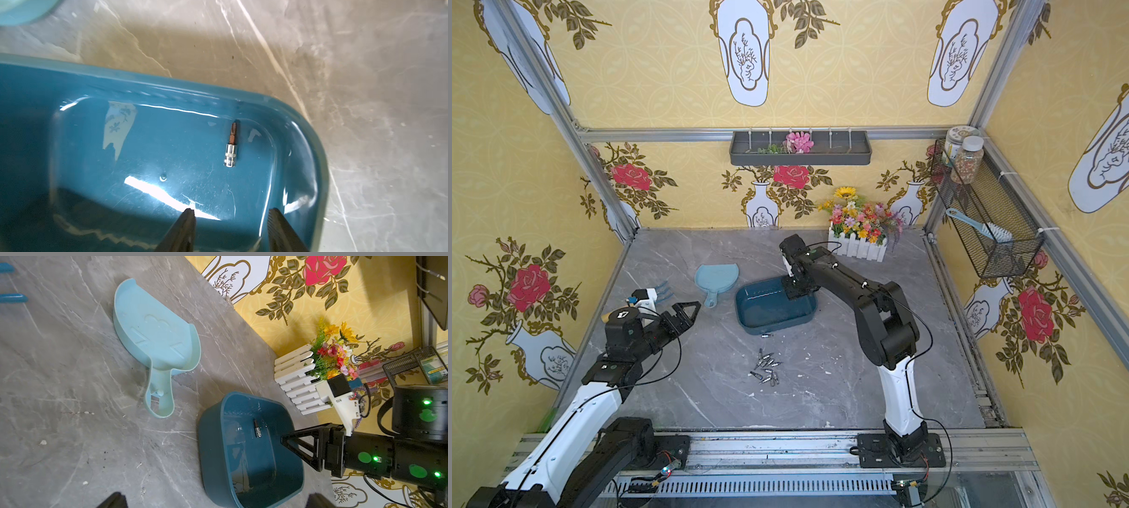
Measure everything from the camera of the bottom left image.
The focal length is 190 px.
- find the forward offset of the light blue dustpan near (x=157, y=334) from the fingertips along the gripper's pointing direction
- 249 millimetres
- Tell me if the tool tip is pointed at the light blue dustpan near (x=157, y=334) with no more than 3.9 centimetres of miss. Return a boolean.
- false
